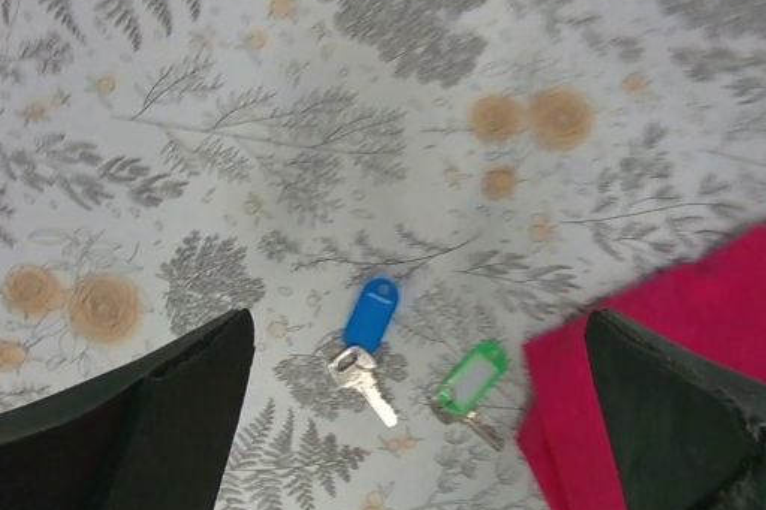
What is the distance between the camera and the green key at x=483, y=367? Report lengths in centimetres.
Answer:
34.8 centimetres
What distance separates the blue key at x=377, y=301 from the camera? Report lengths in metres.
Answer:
0.334 metres
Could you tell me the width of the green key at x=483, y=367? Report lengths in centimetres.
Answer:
2.4 centimetres
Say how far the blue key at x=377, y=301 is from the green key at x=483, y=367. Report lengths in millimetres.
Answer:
75 millimetres
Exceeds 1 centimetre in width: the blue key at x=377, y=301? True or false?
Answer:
true
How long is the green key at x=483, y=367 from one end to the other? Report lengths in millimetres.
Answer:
49 millimetres
